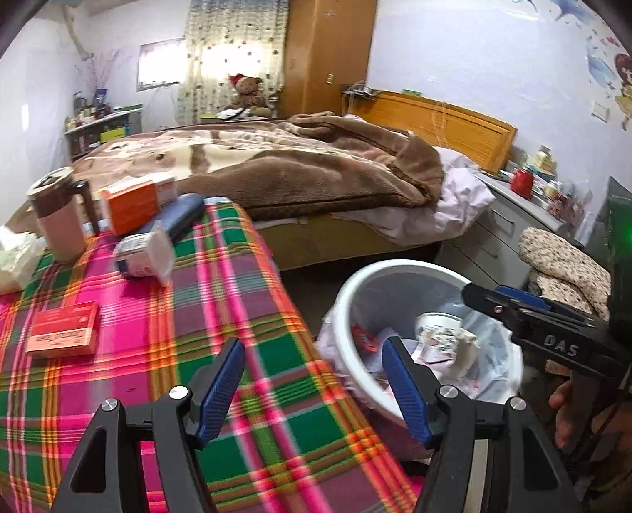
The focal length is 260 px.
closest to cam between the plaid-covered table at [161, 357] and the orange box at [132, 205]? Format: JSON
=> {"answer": "plaid-covered table"}
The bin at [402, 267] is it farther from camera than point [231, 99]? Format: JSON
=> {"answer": false}
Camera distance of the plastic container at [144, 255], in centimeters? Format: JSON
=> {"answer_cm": 22.8}
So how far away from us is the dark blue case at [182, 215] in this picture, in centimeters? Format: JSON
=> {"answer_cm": 33.8}
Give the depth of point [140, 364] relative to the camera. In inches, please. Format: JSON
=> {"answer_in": 6.8}
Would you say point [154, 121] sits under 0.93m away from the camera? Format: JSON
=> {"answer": false}
